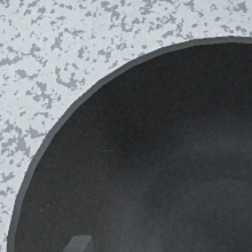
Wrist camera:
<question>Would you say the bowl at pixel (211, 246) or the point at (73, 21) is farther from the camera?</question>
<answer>the point at (73, 21)</answer>
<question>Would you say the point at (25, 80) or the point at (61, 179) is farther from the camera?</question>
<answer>the point at (25, 80)</answer>
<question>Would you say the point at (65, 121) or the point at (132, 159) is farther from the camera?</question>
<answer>the point at (132, 159)</answer>
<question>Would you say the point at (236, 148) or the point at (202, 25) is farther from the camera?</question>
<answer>the point at (202, 25)</answer>
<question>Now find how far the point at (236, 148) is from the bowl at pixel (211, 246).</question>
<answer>roughly 54 mm</answer>
